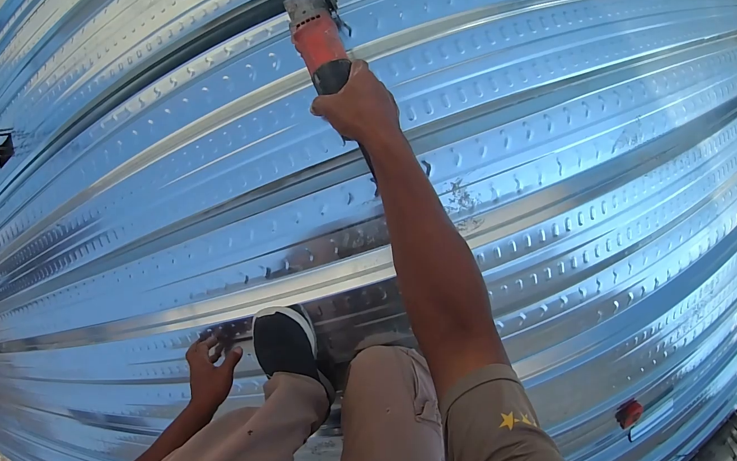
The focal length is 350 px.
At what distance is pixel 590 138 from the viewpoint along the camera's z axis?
0.520m

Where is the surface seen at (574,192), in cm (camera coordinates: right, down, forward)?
(38.5, -6.2, 54.8)

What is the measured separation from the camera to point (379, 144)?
358mm

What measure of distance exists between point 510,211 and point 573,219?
4.64 inches

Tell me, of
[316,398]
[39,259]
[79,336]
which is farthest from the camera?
[79,336]

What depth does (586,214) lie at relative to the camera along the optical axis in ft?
1.667

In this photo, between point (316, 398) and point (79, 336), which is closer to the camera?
point (316, 398)

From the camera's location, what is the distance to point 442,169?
0.550m

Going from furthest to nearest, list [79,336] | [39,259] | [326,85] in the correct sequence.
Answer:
[79,336], [39,259], [326,85]

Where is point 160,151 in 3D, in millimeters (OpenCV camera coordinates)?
(-366, -140, 520)

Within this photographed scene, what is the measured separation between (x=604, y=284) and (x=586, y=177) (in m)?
0.222

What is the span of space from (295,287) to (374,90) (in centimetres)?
37.1

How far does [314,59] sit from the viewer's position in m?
0.423

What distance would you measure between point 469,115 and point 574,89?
222 mm

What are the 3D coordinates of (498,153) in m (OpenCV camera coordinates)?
(0.220, -0.123, 0.537)

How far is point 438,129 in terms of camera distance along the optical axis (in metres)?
0.532

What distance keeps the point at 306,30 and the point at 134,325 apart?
2.385ft

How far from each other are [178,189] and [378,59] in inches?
15.67

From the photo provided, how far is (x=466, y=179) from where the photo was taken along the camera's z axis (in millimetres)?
550

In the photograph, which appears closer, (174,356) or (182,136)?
(182,136)

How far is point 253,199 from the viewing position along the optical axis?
21.67 inches

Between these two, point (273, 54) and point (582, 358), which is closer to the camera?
point (273, 54)

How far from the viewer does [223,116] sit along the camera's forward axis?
1.667ft
